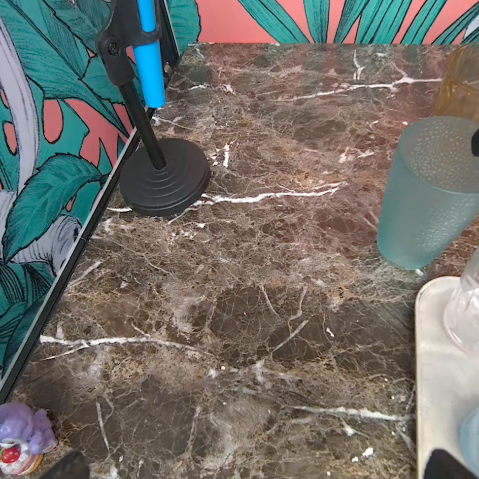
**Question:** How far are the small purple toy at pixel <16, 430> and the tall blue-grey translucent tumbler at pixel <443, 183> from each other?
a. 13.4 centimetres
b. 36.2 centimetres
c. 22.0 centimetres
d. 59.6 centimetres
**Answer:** b

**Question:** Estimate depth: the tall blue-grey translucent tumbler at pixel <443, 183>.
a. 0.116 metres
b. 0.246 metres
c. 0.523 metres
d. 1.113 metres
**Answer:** b

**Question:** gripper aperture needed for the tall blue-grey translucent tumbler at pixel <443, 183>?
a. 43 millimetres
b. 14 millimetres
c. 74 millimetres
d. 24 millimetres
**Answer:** c

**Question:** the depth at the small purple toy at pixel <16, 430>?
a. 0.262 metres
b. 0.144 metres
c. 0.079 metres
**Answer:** a

